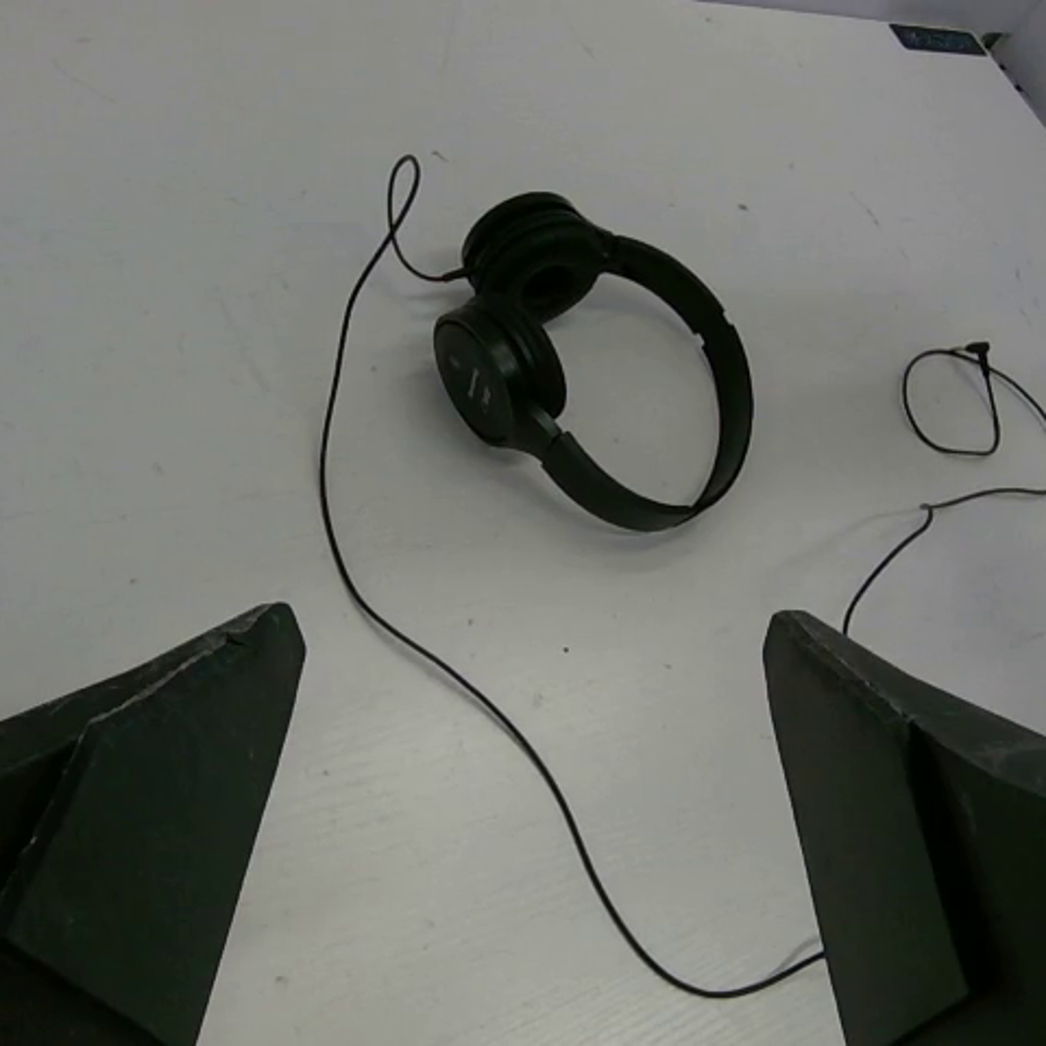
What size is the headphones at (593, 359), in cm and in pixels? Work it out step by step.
Physical span ≈ 17.4 cm
Opposite edges: (462, 270), (741, 460)
Span in the image = √((741 - 462)² + (460 - 270)²) = 338 px
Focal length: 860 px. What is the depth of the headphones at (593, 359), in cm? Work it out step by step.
Distance = focal length × physical span / span in the image = 860 × 17.4 / 338 = 44.3 cm
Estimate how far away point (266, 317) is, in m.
0.418
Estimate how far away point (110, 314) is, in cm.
39.2
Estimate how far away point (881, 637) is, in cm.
44.7
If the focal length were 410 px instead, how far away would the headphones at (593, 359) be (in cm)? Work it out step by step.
Distance = focal length × physical span / span in the image = 410 × 17.4 / 338 = 21.1 cm
